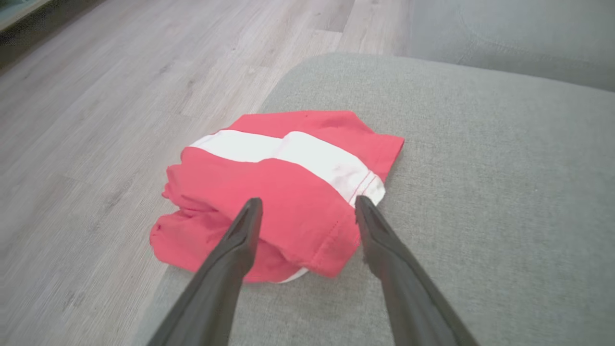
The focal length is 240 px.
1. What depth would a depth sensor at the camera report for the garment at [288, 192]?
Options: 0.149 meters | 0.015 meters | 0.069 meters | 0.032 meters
0.149 meters
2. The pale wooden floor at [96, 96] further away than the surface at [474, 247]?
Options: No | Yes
Yes
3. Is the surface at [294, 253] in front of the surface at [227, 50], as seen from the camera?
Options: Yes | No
Yes
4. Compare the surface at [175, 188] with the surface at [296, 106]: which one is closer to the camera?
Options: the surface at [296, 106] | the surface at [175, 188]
the surface at [175, 188]
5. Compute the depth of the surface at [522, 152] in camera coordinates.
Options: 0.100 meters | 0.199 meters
0.199 meters
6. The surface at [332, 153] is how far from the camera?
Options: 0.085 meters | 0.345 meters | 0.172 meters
0.172 meters
